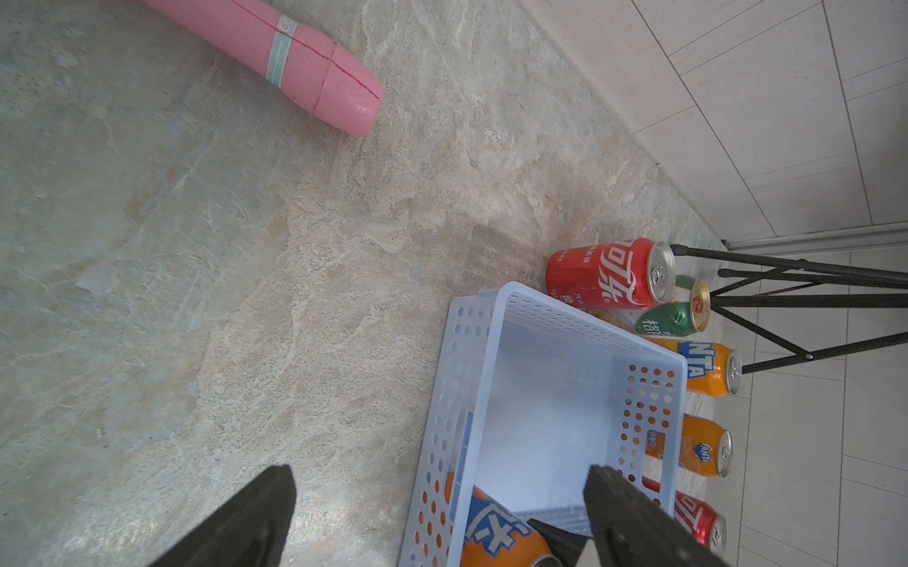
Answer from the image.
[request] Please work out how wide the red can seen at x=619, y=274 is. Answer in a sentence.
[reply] The width of the red can seen at x=619, y=274 is 2.3 inches.
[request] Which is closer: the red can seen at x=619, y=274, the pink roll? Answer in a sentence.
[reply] Of the red can seen at x=619, y=274 and the pink roll, the camera is closer to the pink roll.
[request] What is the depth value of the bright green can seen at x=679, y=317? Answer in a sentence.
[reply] Along the camera's viewing axis, the bright green can seen at x=679, y=317 is 12.9 inches out.
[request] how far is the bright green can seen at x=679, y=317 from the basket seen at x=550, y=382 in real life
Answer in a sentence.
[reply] In the real scene, the basket seen at x=550, y=382 and the bright green can seen at x=679, y=317 are separated by 5.8 inches, point to point.
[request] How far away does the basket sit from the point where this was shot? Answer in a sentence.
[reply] Along the camera's viewing axis, the basket is 14.5 inches out.
